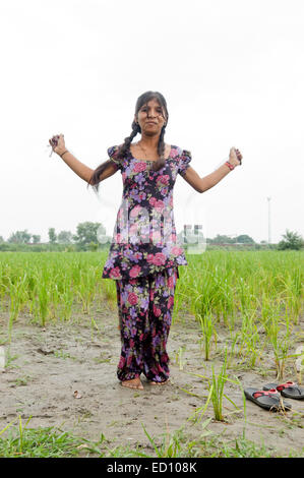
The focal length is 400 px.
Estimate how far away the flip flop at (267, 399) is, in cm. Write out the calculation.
Edge pixels: (244, 390), (290, 409)
Physical size ~ 20.3 cm
Apparent size = sqrt((290 - 244)**2 + (409 - 390)**2) = 50 px
Distance from the camera = focal length * physical size / apparent size = 400 * 20.3 / 50 = 162.4 cm
